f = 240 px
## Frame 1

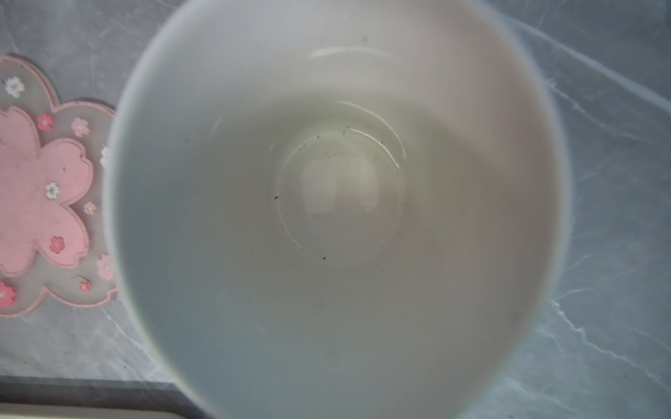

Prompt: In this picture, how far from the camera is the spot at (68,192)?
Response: Around 5.8 in.

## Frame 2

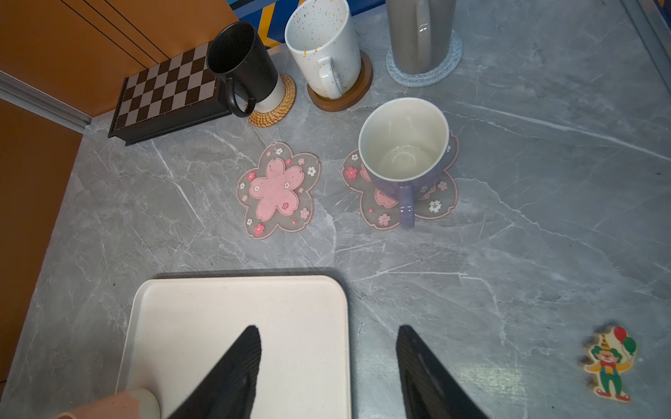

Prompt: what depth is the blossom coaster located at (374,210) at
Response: Around 12.4 in.

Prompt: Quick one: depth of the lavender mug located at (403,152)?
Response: Around 12.3 in.

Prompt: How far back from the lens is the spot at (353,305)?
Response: Around 11.5 in.

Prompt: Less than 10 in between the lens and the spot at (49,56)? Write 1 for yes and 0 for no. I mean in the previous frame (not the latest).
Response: 1

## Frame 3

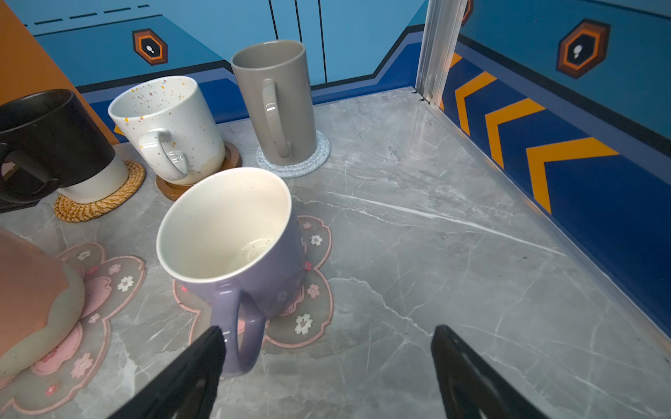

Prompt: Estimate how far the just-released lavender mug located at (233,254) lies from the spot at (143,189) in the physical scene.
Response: Around 7.7 in.

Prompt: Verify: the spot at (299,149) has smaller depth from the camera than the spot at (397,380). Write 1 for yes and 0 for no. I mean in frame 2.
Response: 0

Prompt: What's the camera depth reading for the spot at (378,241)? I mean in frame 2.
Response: Around 12.0 in.

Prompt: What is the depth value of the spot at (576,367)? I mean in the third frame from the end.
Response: Around 5.0 in.

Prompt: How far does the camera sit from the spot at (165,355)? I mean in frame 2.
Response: Around 14.4 in.

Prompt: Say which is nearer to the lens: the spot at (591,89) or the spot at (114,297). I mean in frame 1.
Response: The spot at (591,89).

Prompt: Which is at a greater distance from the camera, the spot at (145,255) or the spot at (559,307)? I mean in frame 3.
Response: The spot at (145,255).

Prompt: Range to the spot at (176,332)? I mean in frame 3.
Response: Around 7.8 in.

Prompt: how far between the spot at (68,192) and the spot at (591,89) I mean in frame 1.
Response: Around 11.7 in.

